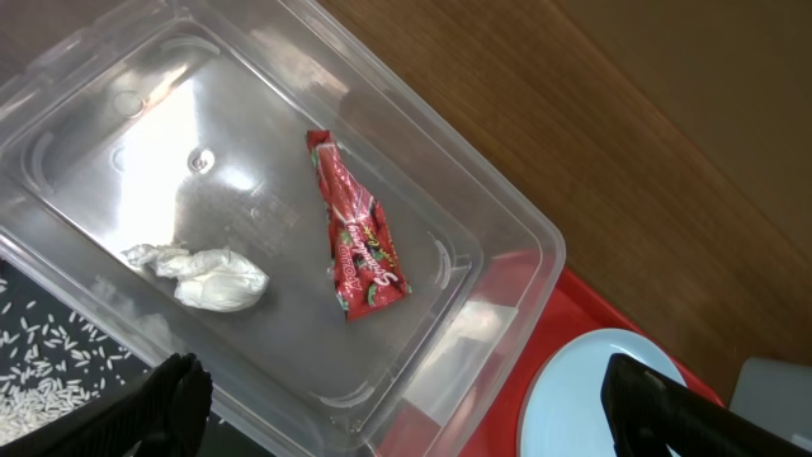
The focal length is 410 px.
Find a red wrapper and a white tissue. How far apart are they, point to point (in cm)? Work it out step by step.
Red wrapper: pixel (368, 277), depth ≈ 29.6 cm
White tissue: pixel (221, 281), depth ≈ 24.7 cm
Offset in the image plane ≈ 8.4 cm
Depth offset = 29.6 − 24.7 = 4.9 cm
Total distance = √(offset in the image plane² + depth offset²) = √(8.4² + 4.9²) = 9.7 cm
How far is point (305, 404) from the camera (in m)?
0.28
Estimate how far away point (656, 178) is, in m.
0.43
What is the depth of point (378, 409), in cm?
29.2
